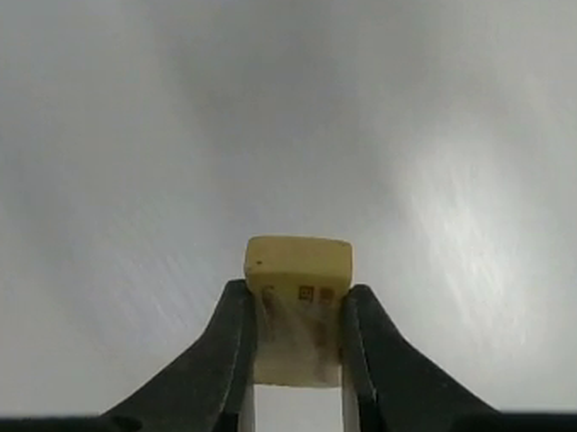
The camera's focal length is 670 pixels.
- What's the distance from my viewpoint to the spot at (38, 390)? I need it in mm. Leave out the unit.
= 288
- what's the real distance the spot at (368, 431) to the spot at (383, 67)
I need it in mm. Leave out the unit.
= 193
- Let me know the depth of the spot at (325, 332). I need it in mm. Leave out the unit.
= 146
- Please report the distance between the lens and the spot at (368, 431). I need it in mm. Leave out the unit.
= 69
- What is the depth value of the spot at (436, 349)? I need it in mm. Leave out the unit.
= 267
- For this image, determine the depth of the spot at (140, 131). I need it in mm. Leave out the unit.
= 259
